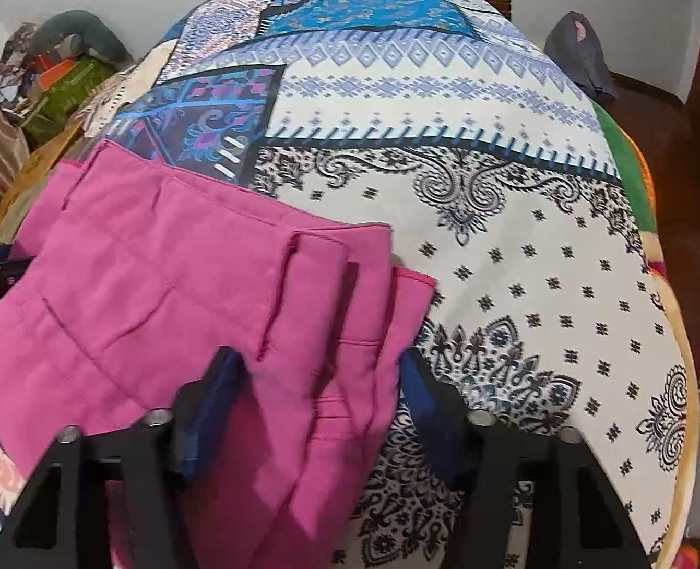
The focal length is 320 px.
Query: Compute the depth of the surface at (281, 256) in camera coordinates. Round it.
Result: 12 centimeters
Query: How much more depth does the surface at (157, 287) have than the surface at (208, 414)? Round it.
Result: 4 centimeters
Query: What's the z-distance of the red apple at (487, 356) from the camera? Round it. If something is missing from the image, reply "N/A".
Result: N/A
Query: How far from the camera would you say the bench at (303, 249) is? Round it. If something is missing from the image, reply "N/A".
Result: N/A
